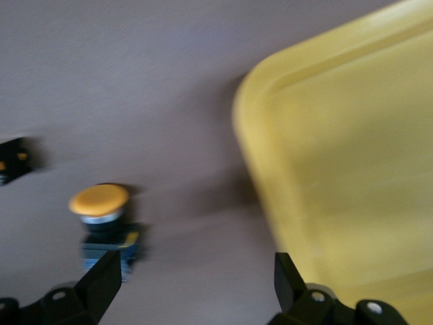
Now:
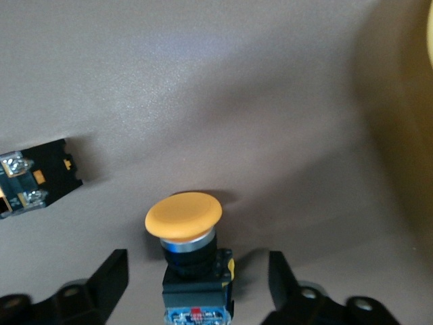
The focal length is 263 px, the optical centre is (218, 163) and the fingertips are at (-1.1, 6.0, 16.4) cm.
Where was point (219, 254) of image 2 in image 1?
[126, 227]
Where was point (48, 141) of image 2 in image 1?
[10, 138]
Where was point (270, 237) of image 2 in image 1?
[166, 219]
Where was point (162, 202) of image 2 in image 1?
[86, 190]
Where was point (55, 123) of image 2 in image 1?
[15, 125]
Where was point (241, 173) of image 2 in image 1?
[146, 175]
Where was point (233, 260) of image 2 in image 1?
[137, 232]
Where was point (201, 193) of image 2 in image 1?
[116, 186]
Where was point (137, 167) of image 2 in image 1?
[73, 163]
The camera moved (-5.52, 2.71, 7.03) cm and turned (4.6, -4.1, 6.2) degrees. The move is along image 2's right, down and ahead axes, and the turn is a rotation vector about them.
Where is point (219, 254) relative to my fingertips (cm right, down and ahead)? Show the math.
Same point in image 1: (126, 227)
Lens distortion: small
With the camera's turn undone = (126, 227) rotated by (-4.6, 4.1, -6.2) degrees = (153, 257)
Disparity in x = 153 - 219 = -66 px
Pixels from centre = 153 - 218 = -65 px
Depth = (focal length · move right - pixels from centre · move ahead) / disparity = (263 · (-5.52) - (-65) · 7.03) / (-66) = (-1451.76 - (-456.95)) / (-66) = -994.81 / (-66) = 15.1 cm
Right of the camera = (x - centre x) · depth / focal length = (219 - 218) · 15.1 / 263 = 0.1 cm
Down from the camera = (y - centre y) · depth / focal length = (254 - 163) · 15.1 / 263 = 5.2 cm
From the fingertips = (right, down, depth) - fingertips = (0.1, 5.2, 15.1) - (-1.1, 6.0, 16.4) = (1.2, -0.8, -1.3) cm
If I closed now, would that point be between the fingertips? yes
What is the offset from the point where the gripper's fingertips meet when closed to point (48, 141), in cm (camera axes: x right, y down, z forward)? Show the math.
Same point in image 1: (10, 138)
Lens distortion: small
With the camera's turn undone = (10, 138) rotated by (-4.6, 4.1, -6.2) degrees = (39, 180)
Disparity in y = 180 - 141 = 39 px
Pixels from centre = 180 - 163 = 17 px
Depth = (focal length · move down - pixels from centre · move ahead) / disparity = (263 · 2.71 - 17 · 7.03) / 39 = (712.73 - 119.51) / 39 = 593.22 / 39 = 15.2 cm
Right of the camera = (x - centre x) · depth / focal length = (48 - 218) · 15.2 / 263 = -9.8 cm
Down from the camera = (y - centre y) · depth / focal length = (141 - 163) · 15.2 / 263 = -1.3 cm
From the fingertips = (right, down, depth) - fingertips = (-9.8, -1.3, 15.2) - (-1.1, 6.0, 16.4) = (-8.7, -7.3, -1.2) cm
If I closed now, would that point be between the fingertips? no
